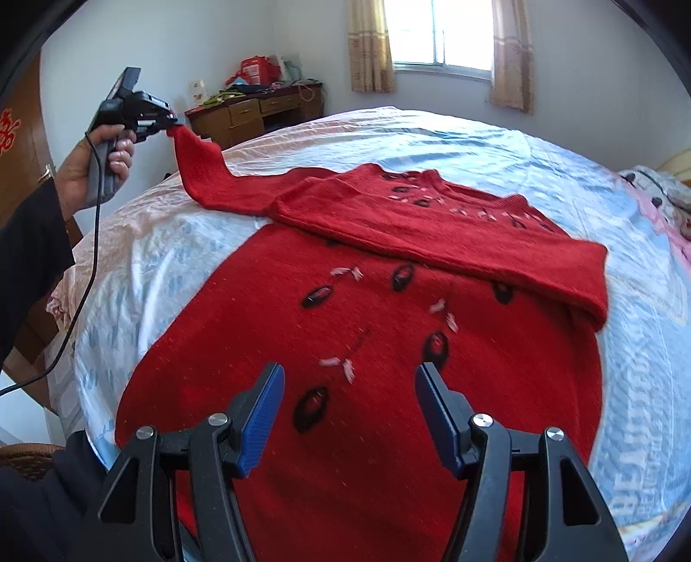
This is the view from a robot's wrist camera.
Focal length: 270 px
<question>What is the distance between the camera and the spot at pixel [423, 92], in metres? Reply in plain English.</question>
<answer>The spot at pixel [423, 92] sits 1.601 metres from the camera.</answer>
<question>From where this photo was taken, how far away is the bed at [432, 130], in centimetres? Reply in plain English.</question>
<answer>The bed at [432, 130] appears at a camera distance of 67.4 centimetres.</answer>
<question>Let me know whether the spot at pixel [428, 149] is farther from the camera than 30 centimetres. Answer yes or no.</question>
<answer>Yes</answer>
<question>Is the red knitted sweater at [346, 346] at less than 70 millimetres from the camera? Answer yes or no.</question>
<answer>No</answer>
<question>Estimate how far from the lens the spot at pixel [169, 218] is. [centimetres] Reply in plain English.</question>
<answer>In this image, the depth of the spot at pixel [169, 218] is roughly 35.7 centimetres.</answer>
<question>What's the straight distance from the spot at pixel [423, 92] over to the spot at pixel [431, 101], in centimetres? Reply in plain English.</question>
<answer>The spot at pixel [423, 92] and the spot at pixel [431, 101] sit about 9.9 centimetres from each other.</answer>
